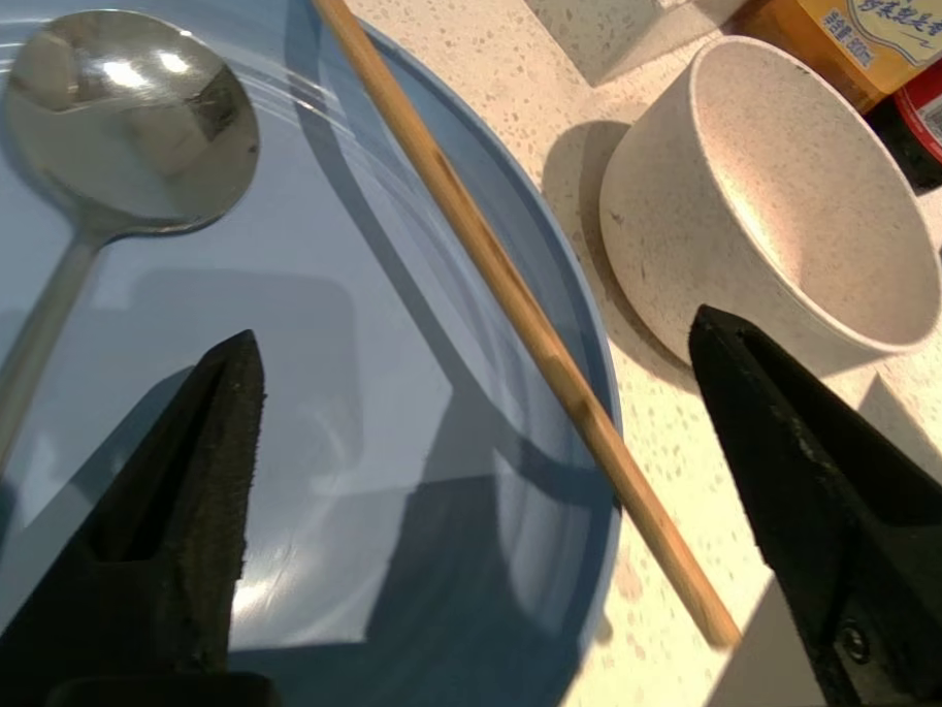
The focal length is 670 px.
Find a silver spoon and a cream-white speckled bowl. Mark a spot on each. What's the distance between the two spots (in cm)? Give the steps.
Silver spoon: pixel (133, 126), depth ~ 14.7 cm
Cream-white speckled bowl: pixel (715, 196), depth ~ 17.3 cm
Gap across the image ~ 13.9 cm
Depth gap = 17.3 - 14.7 = 2.6 cm
Distance = sqrt(gap across the image**2 + depth gap**2) = sqrt(13.9**2 + 2.6**2) = 14.1 cm
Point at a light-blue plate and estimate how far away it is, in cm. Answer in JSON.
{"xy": [431, 534], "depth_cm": 15.5}
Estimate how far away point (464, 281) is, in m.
0.181
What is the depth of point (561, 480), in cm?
16.3
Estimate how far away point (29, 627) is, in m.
0.074
